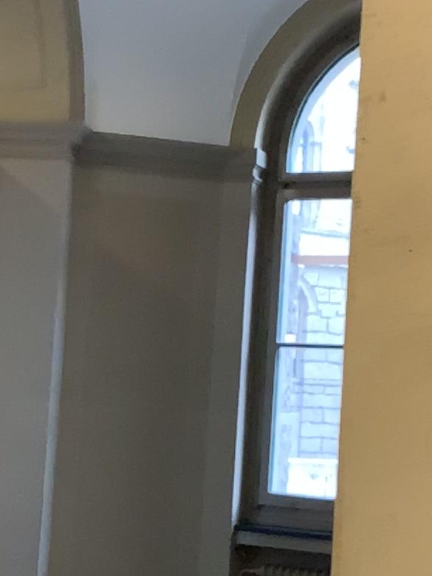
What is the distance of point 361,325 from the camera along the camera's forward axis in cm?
268

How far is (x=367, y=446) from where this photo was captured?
2.63 m

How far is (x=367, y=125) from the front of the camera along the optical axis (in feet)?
9.00

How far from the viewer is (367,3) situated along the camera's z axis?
9.16 feet

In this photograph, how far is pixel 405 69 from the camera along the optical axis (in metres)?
2.71

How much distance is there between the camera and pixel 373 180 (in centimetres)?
272

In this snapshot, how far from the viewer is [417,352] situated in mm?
2599
